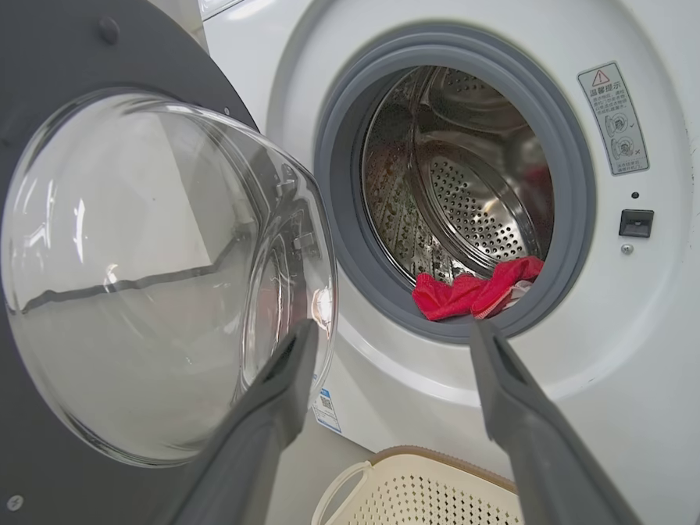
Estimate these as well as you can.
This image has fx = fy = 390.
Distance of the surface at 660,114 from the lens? Looks like 23.9 centimetres.
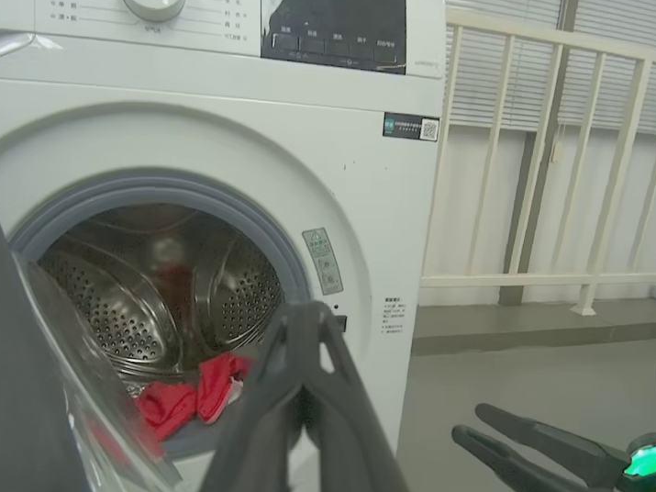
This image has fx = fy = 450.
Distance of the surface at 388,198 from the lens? Looks like 48.2 centimetres.
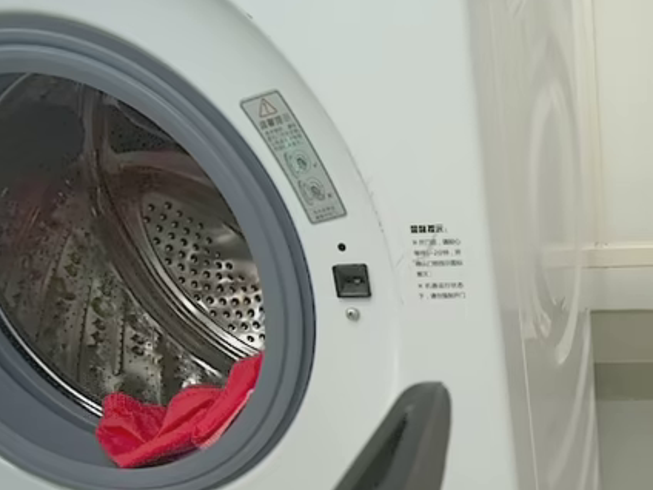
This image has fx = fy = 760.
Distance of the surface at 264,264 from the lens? Looks like 50.1 centimetres.
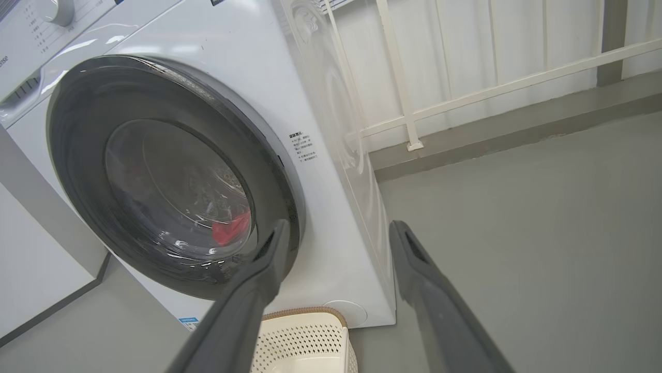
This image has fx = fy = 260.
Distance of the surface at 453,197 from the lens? Looks like 87.4 centimetres.
